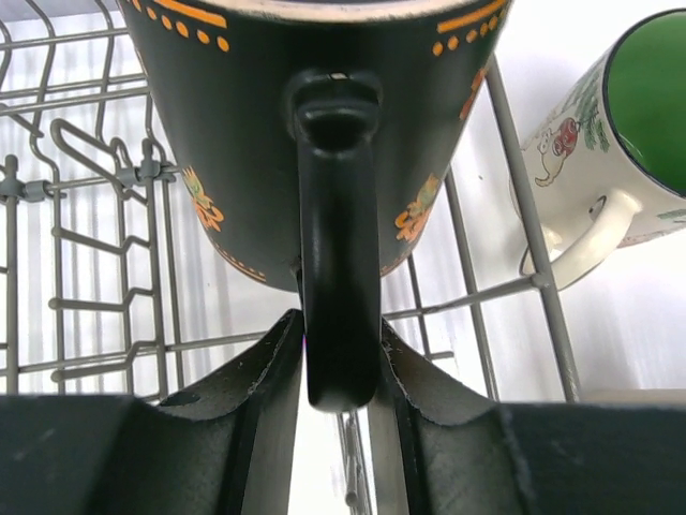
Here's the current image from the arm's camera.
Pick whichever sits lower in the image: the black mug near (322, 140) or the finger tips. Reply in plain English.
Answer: The finger tips are lower in the image.
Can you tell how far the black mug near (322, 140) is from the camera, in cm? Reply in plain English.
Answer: Depth: 8.2 centimeters.
